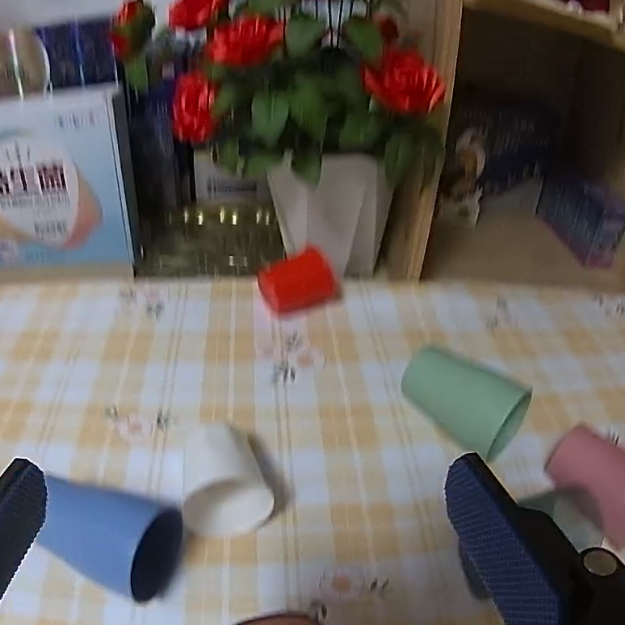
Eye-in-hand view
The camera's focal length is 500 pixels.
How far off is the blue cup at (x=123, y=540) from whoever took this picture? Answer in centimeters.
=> 26.0 centimeters from the camera.
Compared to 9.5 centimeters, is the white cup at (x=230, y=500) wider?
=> nope
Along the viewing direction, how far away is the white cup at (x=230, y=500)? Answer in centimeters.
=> Maybe 32.7 centimeters.
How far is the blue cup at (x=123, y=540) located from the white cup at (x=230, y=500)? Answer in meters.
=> 0.090 meters
